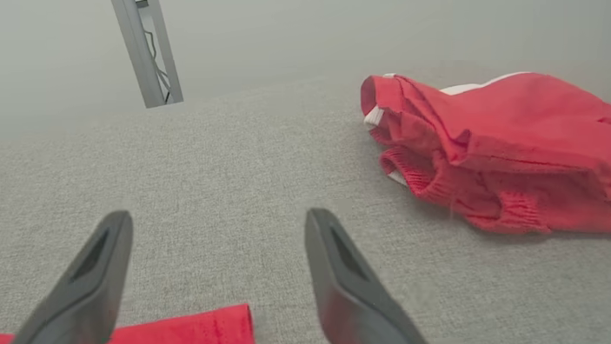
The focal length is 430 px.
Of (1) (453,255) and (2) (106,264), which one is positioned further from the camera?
(1) (453,255)

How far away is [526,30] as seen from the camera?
815 millimetres

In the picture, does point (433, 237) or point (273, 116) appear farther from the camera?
point (273, 116)

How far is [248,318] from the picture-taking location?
18.8 centimetres

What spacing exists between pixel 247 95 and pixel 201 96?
0.328 metres

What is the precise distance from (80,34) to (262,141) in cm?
48.0

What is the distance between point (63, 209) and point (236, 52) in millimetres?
498

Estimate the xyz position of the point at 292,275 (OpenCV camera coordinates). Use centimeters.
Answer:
(-0.7, 5.5, 22.9)

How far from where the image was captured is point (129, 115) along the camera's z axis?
0.431 metres

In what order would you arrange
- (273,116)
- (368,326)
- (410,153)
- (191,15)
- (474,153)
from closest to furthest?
(368,326) < (474,153) < (410,153) < (273,116) < (191,15)

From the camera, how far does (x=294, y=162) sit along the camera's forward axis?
314 mm

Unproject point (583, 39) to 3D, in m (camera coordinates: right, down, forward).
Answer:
(0.470, -0.228, 0.847)

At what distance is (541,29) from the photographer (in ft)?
2.688

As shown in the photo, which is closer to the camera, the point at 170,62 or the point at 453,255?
the point at 453,255

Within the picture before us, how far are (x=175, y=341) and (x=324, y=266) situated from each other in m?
0.125

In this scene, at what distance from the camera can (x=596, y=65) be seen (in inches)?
34.62

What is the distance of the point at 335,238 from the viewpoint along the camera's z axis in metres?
0.099

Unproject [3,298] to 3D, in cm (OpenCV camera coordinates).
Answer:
(-17.1, 7.3, 21.4)

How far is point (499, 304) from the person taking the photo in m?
0.221

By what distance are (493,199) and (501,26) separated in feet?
2.116

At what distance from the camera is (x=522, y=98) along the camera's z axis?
12.05 inches

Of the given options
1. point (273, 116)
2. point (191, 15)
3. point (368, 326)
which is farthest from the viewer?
point (191, 15)

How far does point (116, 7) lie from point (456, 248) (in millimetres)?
615
